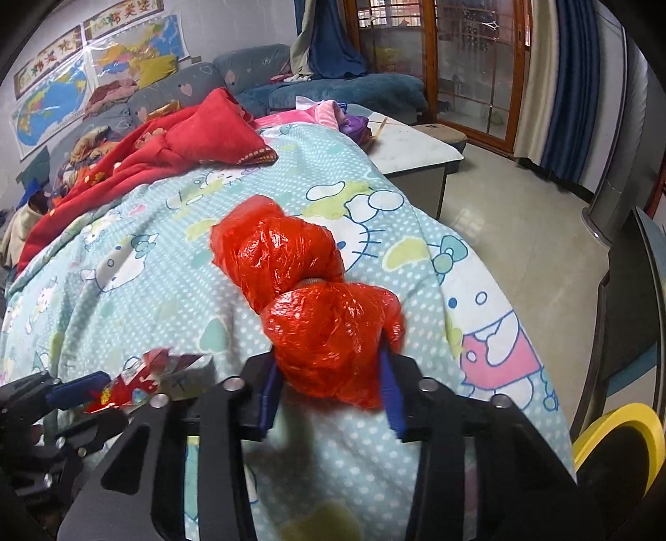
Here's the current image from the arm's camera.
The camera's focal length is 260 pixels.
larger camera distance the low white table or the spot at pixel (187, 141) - The low white table
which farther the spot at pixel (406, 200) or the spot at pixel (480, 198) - The spot at pixel (480, 198)
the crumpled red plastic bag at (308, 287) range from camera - 101 mm
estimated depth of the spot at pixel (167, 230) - 223 mm
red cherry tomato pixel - Not in the image
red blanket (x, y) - (175, 146)
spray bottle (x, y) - Can't see any spray bottle
